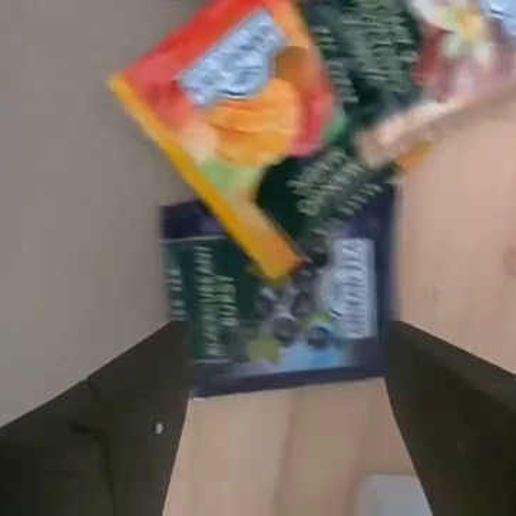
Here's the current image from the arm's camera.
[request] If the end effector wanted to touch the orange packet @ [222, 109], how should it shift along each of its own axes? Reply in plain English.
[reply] Travel 1.8 centimetres to the left, 4.9 centimetres up and 4.8 centimetres forward.
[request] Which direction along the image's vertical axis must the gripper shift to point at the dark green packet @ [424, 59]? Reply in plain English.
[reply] Up, toward the dark green packet @ [424, 59].
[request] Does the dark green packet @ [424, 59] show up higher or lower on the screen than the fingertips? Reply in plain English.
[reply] The dark green packet @ [424, 59] is higher in the photo.
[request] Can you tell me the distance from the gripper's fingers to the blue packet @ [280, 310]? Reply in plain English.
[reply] About 4.0 centimetres straight-line.
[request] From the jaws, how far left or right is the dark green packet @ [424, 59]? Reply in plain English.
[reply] Just about 4.3 centimetres to the right.
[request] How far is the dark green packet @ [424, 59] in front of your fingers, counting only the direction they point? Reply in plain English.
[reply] 5.6 centimetres more.
